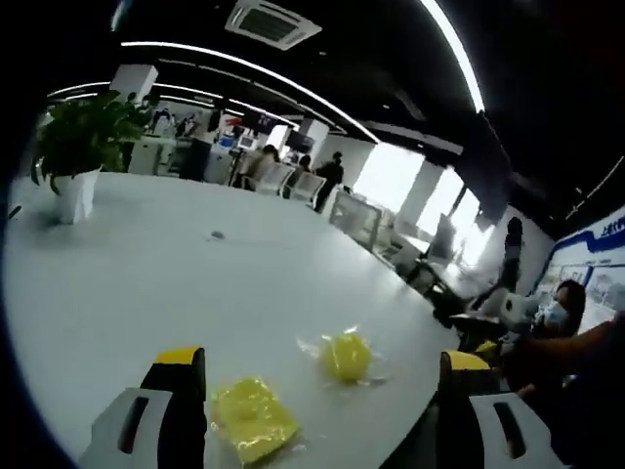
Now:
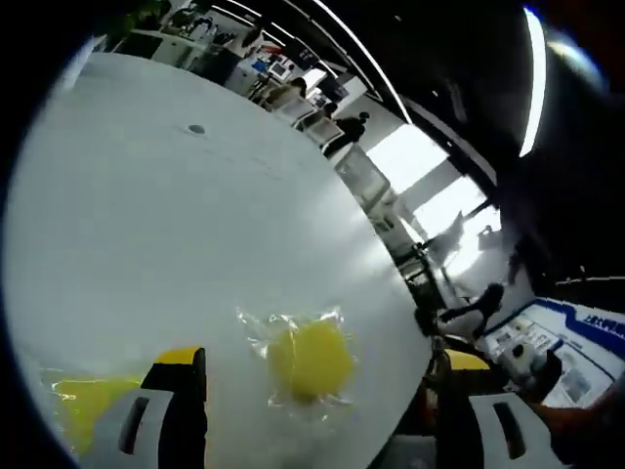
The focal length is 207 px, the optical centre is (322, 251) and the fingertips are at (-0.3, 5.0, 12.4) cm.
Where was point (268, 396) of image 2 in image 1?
[325, 385]
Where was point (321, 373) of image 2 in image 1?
[353, 364]
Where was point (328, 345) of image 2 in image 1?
[354, 347]
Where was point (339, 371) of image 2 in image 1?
[365, 361]
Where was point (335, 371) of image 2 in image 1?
[362, 361]
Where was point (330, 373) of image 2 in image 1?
[359, 363]
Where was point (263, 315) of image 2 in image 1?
[313, 340]
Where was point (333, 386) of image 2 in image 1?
[363, 370]
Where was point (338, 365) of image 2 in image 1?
[364, 358]
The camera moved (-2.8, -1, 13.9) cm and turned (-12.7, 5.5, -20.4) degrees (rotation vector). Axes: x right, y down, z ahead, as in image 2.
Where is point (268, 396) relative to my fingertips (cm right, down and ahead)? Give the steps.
Match in image 1: (325, 385)
Lens distortion: noticeable, but triangulation still works here
With the camera's turn undone = (325, 385) rotated by (12.7, -5.5, 20.4) degrees = (271, 319)
Shift in y = 319 - 396 = -77 px
Pixels from centre = 319 - 251 = 68 px
Depth = (focal length * move down - pixels from centre * move ahead) / shift = (207 * (-1) - 68 * 13.9) / (-77) = (-207 - 945.2) / (-77) = -1152.2 / (-77) = 15.0 cm
Right of the camera ≈ -4.9 cm
Down from the camera ≈ 13.2 cm
Offset = (right, down, depth) - fingertips = (-4.9, 13.2, 15.0) - (-0.3, 5.0, 12.4) = (-4.6, 8.2, 2.6) cm
If I closed now, would that point be between the fingertips? no
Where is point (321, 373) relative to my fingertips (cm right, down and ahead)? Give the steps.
Match in image 1: (353, 364)
Lens distortion: noticeable, but triangulation still works here
With the camera's turn undone = (353, 364) rotated by (12.7, -5.5, 20.4) degrees = (302, 311)
Shift in y = 311 - 373 = -62 px
Pixels from centre = 311 - 251 = 60 px
Depth = (focal length * move down - pixels from centre * move ahead) / shift = (207 * (-1) - 60 * 13.9) / (-62) = (-207 - 834) / (-62) = -1041 / (-62) = 16.8 cm
Right of the camera ≈ -0.1 cm
Down from the camera ≈ 11.4 cm
Offset = (right, down, depth) - fingertips = (-0.1, 11.4, 16.8) - (-0.3, 5.0, 12.4) = (0.2, 6.4, 4.4) cm
If I closed now, would that point be between the fingertips? no
